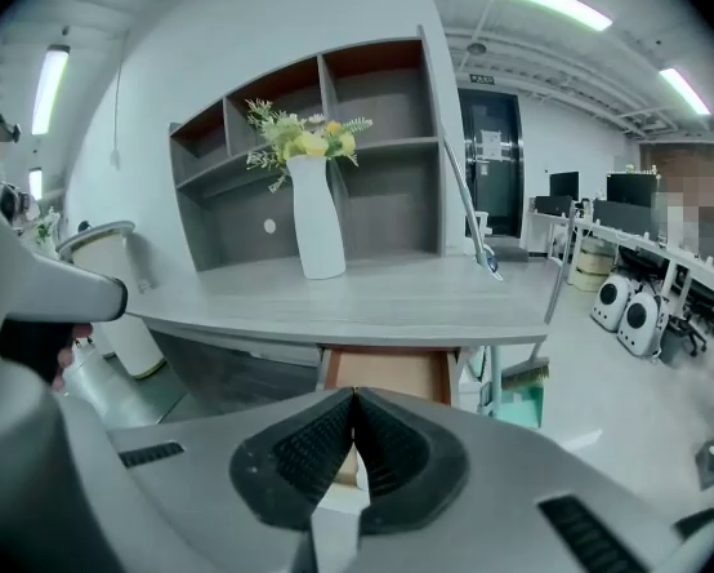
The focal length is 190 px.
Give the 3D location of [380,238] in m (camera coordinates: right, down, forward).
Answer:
(0.074, -0.150, 0.593)

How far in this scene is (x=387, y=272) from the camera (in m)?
0.390

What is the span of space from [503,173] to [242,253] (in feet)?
12.346

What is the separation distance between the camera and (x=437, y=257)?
465mm

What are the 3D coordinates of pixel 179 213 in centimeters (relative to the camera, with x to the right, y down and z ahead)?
(-67.0, -28.5, 56.1)

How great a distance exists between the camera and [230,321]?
0.264 m

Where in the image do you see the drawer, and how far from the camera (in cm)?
[391, 373], 30.4 cm

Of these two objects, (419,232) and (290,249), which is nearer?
(419,232)

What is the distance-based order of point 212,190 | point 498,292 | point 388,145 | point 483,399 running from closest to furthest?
point 498,292, point 388,145, point 483,399, point 212,190

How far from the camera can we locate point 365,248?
0.614 m

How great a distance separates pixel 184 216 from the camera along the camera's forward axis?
1.906 feet

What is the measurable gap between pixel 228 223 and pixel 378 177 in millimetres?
603

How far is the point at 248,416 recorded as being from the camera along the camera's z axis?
0.060 meters

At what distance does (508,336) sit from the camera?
172mm

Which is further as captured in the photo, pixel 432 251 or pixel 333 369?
pixel 432 251

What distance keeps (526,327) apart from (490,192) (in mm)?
3572

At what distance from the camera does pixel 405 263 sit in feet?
1.440
